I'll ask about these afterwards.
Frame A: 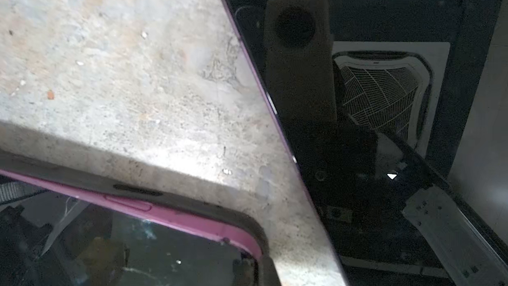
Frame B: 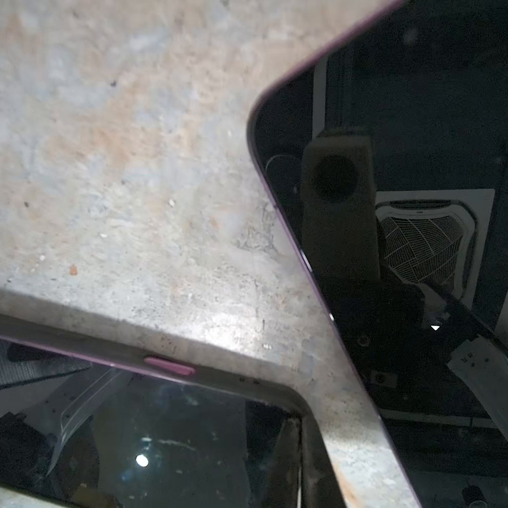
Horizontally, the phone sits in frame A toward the right.
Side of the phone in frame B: left.
